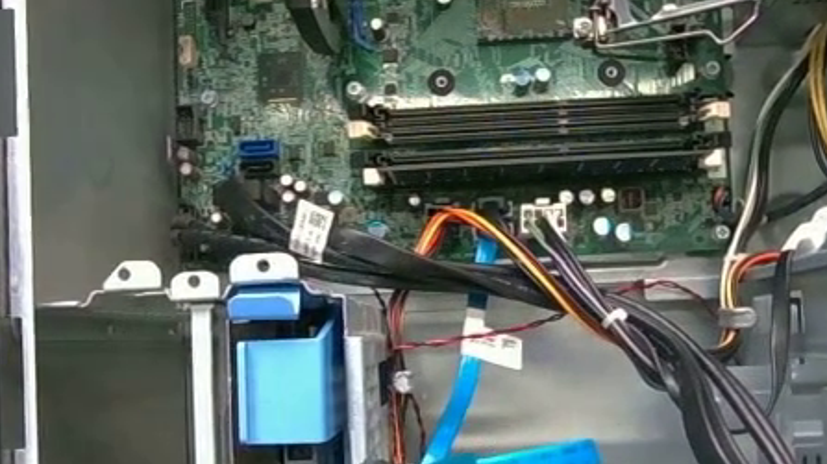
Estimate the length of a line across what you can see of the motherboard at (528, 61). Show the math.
Physical size ~ 24.2 cm
Edges: (178, 61), (726, 61)
Apparent size = 726 - 178 = 548 px
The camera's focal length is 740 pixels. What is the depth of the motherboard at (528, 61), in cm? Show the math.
Distance from the camera = focal length * physical size / apparent size = 740 * 24.2 / 548 = 32.7 cm
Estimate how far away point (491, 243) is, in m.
0.29
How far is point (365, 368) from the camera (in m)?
0.20
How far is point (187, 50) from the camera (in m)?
0.33
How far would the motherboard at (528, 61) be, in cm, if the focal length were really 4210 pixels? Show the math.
Distance from the camera = focal length * physical size / apparent size = 4210 * 24.2 / 548 = 185.9 cm
